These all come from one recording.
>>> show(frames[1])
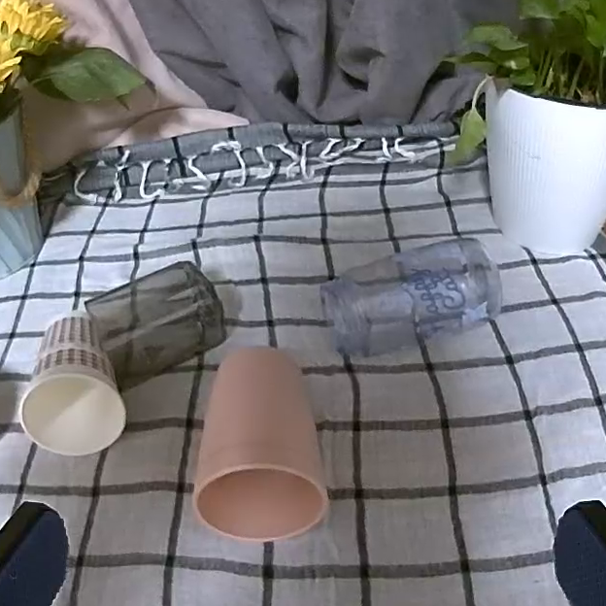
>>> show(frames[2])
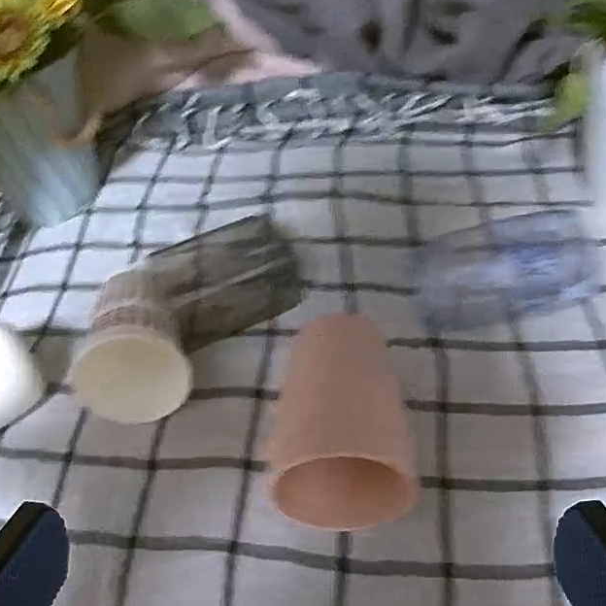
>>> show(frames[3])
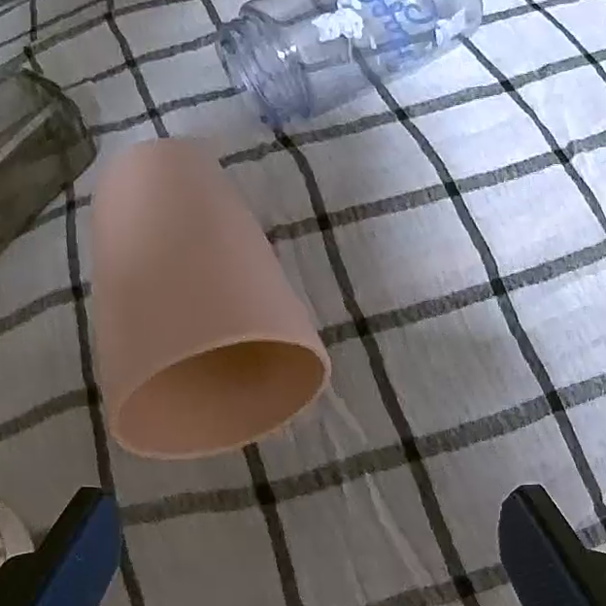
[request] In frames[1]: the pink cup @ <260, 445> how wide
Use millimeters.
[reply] The estimated width of the pink cup @ <260, 445> is 69 mm.
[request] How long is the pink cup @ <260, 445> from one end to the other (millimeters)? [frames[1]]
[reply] The overall length of the pink cup @ <260, 445> works out to 123 mm.
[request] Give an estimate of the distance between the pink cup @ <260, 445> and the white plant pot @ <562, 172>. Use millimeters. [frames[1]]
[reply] Measured in 3D, the distance from the pink cup @ <260, 445> to the white plant pot @ <562, 172> is 335 mm.
